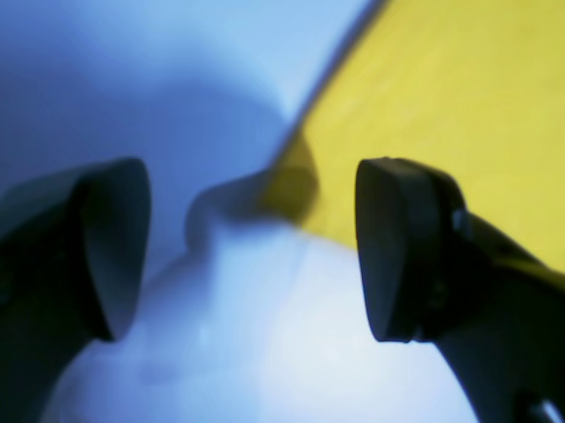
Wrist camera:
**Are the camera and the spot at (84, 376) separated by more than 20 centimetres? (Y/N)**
N

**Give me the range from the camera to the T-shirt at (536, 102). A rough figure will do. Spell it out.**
Sixteen centimetres

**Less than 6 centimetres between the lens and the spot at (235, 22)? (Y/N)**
N

